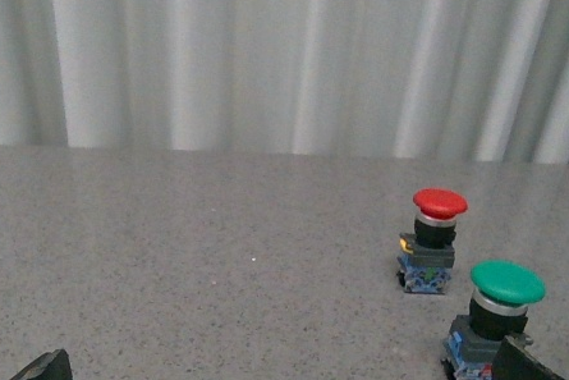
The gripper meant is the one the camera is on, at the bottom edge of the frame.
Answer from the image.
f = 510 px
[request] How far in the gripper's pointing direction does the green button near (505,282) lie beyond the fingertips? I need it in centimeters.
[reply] 15.0 centimeters
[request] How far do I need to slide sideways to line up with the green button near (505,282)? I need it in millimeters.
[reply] 141 millimeters right
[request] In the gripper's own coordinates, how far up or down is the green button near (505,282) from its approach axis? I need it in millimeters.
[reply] 79 millimeters down
